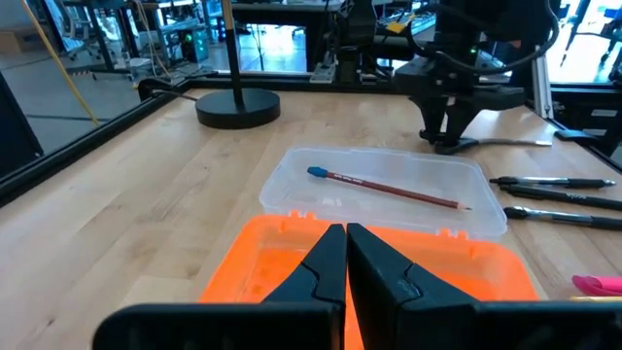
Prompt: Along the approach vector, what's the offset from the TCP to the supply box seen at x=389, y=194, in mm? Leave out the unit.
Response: 231

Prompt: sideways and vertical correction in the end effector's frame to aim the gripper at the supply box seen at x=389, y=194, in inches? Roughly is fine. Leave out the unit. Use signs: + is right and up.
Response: (+3, -3)

